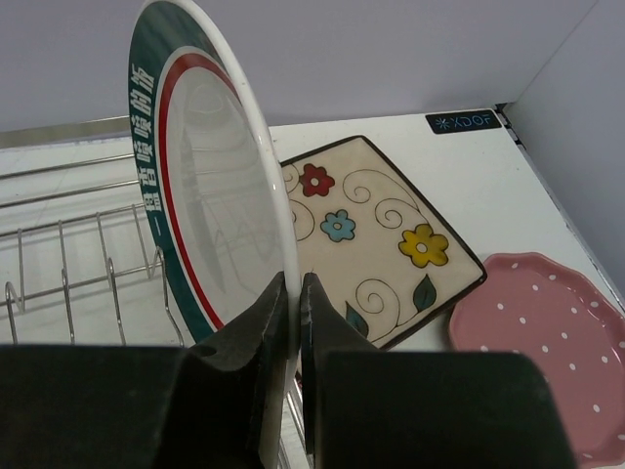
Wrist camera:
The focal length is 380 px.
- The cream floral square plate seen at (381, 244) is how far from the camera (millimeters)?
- ~377 millimetres.
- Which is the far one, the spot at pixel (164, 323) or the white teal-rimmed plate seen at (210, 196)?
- The spot at pixel (164, 323).
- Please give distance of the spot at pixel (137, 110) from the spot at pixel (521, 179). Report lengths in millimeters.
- ~446 millimetres.
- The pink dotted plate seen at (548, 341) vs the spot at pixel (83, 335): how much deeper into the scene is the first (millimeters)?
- ~60 millimetres.
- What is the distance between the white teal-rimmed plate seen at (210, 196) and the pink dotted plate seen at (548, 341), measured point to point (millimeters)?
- ~346 millimetres.
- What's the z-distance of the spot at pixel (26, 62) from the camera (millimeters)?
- ~311 millimetres.
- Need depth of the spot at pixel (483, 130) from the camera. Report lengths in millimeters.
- ~509 millimetres.
